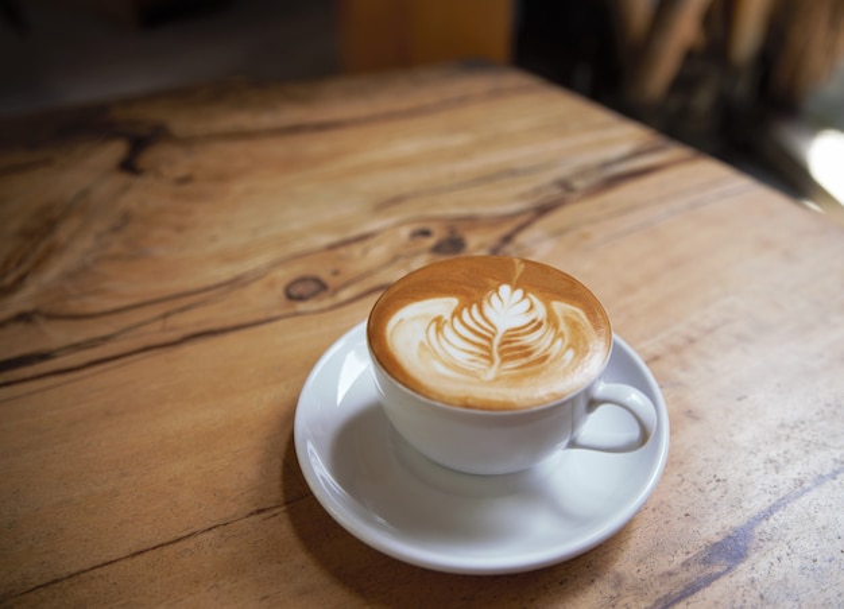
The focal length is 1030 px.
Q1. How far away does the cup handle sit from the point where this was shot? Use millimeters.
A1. 404 mm

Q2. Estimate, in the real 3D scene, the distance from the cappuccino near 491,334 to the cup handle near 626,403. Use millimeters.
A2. 59 mm

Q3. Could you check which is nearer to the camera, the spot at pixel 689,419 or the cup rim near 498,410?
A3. The cup rim near 498,410

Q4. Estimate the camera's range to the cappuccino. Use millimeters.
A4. 415 mm

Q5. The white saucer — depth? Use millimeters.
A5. 414 mm

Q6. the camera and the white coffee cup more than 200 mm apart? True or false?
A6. True

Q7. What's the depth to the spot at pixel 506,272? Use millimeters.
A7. 450 mm

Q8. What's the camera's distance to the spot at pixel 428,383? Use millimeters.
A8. 396 mm

